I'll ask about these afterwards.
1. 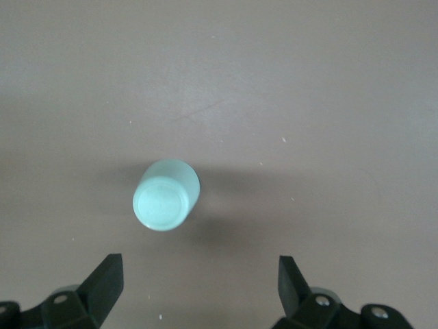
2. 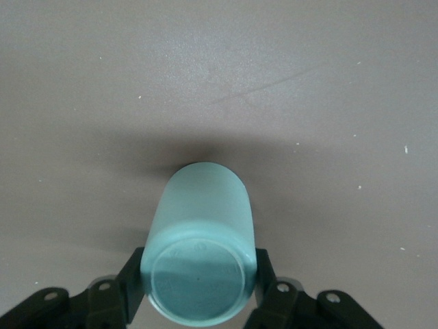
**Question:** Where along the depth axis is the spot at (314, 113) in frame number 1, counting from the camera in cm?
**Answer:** Close to 33.9 cm.

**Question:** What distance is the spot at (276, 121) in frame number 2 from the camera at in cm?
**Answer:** The spot at (276, 121) in frame number 2 sits about 19.0 cm away.

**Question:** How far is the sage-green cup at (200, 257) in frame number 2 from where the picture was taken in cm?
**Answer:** Somewhere near 12.0 cm.

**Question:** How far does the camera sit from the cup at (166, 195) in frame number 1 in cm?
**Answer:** Maybe 26.3 cm.

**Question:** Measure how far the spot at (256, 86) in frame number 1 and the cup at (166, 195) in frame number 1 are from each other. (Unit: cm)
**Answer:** About 17.6 cm.

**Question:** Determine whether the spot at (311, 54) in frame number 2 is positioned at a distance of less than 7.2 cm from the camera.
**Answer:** No

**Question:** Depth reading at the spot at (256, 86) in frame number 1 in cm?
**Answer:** Its depth is about 33.2 cm.

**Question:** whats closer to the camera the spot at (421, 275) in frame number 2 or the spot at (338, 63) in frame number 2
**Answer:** Going with the spot at (338, 63) in frame number 2.

